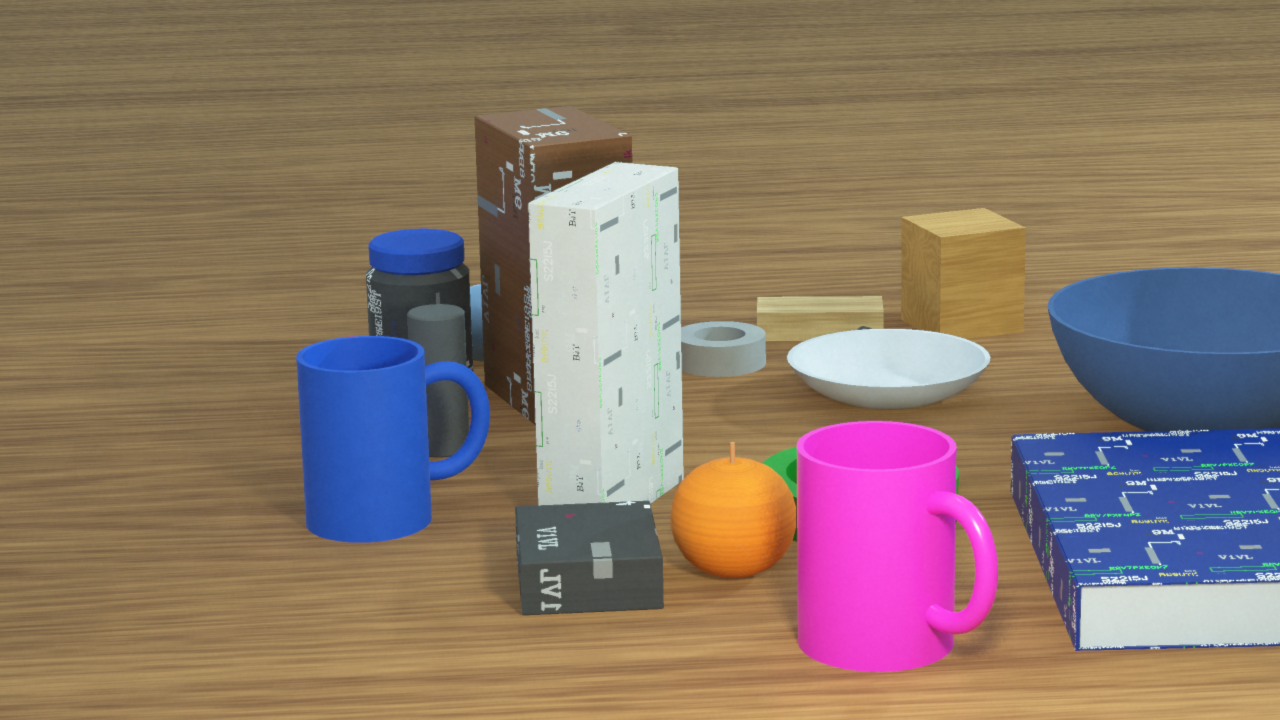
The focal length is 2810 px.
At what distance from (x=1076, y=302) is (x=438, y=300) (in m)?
0.374

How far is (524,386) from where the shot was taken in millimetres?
1638

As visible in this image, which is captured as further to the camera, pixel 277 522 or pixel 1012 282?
pixel 1012 282

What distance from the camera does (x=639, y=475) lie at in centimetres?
148.0

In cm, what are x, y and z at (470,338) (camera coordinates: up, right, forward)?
(1.3, -10.1, 168.3)

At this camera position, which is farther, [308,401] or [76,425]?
[76,425]

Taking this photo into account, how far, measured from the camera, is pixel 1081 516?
1371 mm

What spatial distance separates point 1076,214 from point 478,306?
559 mm

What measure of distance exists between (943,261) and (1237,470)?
1.209 ft

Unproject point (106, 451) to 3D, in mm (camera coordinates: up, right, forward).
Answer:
(-52, -304, 1602)

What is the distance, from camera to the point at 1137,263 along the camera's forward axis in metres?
1.951

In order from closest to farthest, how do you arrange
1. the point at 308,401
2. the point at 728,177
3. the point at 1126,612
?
the point at 1126,612 < the point at 308,401 < the point at 728,177

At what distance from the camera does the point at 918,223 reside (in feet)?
5.877

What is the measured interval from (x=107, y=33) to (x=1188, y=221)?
1307 millimetres

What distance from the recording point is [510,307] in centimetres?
164.3

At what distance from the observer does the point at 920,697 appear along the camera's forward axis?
4.091 ft

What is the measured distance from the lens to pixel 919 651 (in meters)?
1.277

